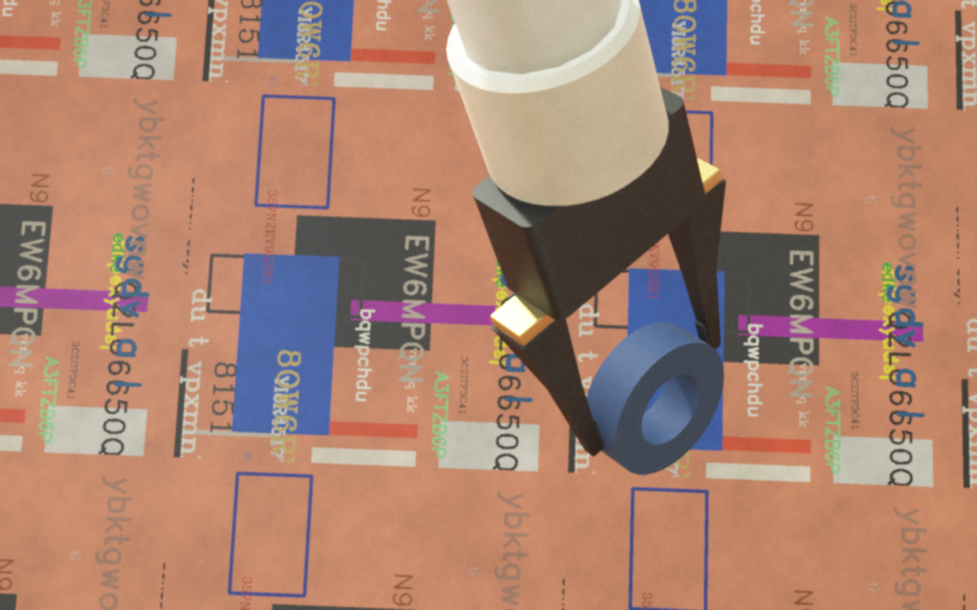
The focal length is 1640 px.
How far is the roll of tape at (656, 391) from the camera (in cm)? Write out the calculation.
Physical size ≈ 5.8 cm
Opposite edges: (610, 457), (696, 337)
Size in the image = sqrt((696 - 610)^2 + (457 - 337)^2) = 148 px
Distance = focal length * physical size / size in the image = 1640 * 5.8 / 148 = 64.3 cm
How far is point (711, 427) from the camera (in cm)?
152.6
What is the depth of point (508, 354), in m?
1.538
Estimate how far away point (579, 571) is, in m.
1.500
